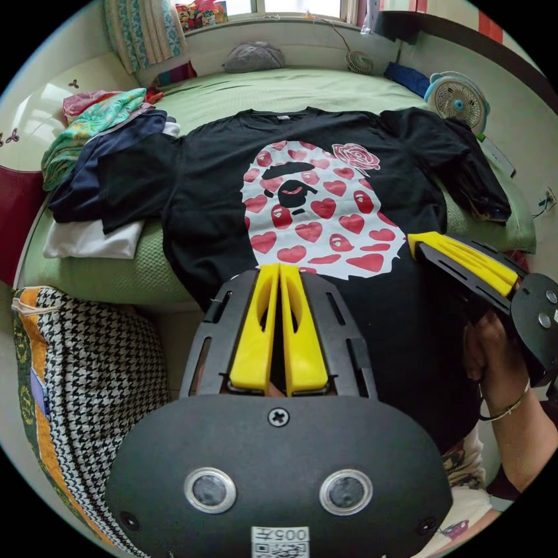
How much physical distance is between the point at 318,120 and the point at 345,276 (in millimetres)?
461

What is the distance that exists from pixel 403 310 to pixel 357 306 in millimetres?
43

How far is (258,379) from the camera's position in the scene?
0.062 meters

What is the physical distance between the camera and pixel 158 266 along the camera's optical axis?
278mm

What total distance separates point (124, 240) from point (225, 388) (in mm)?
328

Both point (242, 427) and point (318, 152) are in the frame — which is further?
point (318, 152)

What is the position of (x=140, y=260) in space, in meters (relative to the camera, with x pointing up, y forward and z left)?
(0.032, 0.273, 0.246)

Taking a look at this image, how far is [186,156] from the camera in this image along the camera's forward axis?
31.9 centimetres

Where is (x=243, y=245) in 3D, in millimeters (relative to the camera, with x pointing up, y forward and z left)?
(51, 274, 55)

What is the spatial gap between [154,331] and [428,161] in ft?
3.267

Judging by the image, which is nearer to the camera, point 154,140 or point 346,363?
point 346,363

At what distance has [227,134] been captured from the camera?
35.1 centimetres

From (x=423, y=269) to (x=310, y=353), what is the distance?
0.513 ft

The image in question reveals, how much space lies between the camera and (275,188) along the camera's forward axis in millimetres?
294

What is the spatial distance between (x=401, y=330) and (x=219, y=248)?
0.849ft

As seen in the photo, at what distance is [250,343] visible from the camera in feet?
0.245

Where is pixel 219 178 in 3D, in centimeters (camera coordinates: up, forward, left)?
(18.8, 30.7, 11.3)

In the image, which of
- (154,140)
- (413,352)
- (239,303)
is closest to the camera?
(239,303)

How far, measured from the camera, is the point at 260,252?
0.865 feet

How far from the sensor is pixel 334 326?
8.2cm

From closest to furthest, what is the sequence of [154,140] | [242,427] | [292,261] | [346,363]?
1. [242,427]
2. [346,363]
3. [292,261]
4. [154,140]

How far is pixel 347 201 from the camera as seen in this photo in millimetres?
277

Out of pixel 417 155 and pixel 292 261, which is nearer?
pixel 292 261
